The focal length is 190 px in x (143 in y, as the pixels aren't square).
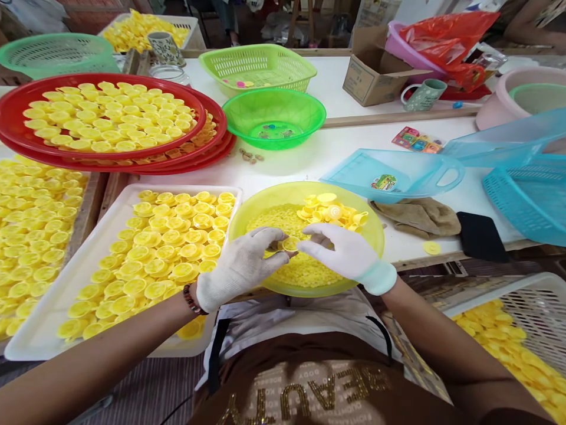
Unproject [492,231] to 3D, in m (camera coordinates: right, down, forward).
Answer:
(0.491, 0.059, 0.416)

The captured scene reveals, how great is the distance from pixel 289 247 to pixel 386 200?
32.2cm

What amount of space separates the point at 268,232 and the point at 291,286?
0.447 feet

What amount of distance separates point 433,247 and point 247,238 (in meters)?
0.432

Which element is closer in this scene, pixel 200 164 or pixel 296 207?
pixel 296 207

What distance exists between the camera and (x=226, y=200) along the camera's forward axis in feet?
1.451

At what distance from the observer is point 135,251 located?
370 mm

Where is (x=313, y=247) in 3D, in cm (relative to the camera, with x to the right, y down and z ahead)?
(4.3, 6.6, 26.9)

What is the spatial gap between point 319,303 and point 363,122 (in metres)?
0.735

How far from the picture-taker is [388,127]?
2.327 feet

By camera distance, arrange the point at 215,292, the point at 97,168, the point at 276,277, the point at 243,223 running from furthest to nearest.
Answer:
the point at 97,168, the point at 243,223, the point at 276,277, the point at 215,292

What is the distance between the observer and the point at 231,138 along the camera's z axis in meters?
0.527

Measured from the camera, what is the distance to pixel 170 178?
0.534m

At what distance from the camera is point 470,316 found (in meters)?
0.597

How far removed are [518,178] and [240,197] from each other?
2.116ft

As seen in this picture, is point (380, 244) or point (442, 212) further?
point (442, 212)

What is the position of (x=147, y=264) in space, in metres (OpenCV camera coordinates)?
(-0.233, 0.119, 0.360)

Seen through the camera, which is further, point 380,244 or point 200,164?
point 200,164

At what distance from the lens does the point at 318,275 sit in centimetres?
33.6

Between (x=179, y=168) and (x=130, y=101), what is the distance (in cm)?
21.5

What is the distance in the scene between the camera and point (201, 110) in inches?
18.29

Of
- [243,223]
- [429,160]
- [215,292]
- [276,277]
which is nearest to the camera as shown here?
[215,292]

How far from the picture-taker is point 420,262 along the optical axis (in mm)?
386
